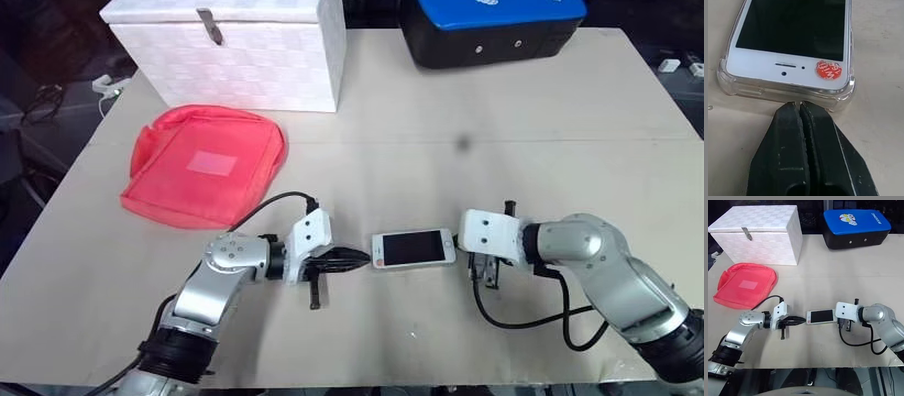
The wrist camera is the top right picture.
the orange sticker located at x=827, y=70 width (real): 1 centimeter
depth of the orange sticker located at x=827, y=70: 10 centimeters
